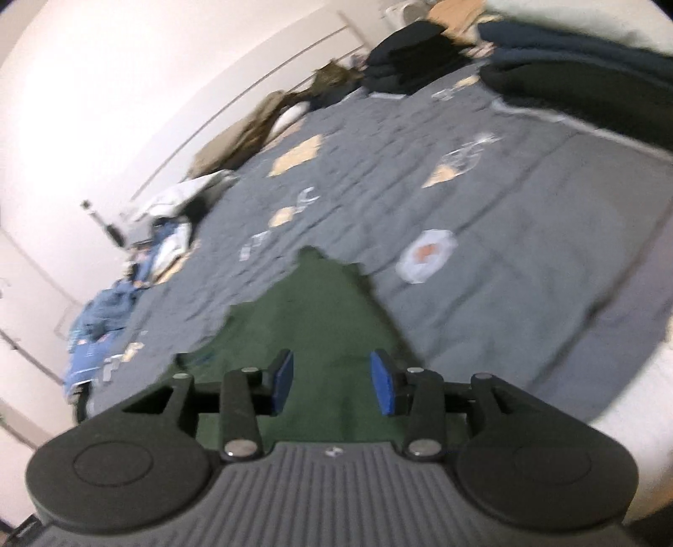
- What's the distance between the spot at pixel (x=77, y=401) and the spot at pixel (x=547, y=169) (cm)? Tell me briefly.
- approx 154.2 centimeters
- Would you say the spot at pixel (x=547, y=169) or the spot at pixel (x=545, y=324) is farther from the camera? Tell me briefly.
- The spot at pixel (x=547, y=169) is more distant.
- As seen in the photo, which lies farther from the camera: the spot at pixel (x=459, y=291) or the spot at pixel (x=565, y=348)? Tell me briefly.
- Probably the spot at pixel (x=459, y=291).
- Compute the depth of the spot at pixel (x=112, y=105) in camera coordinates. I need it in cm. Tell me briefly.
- The spot at pixel (x=112, y=105) sits about 135.8 centimeters away.
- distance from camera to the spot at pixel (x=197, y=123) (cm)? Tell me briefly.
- Roughly 154.9 centimeters.
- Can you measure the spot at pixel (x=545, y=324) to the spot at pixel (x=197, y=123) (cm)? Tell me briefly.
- Around 192.5 centimeters.
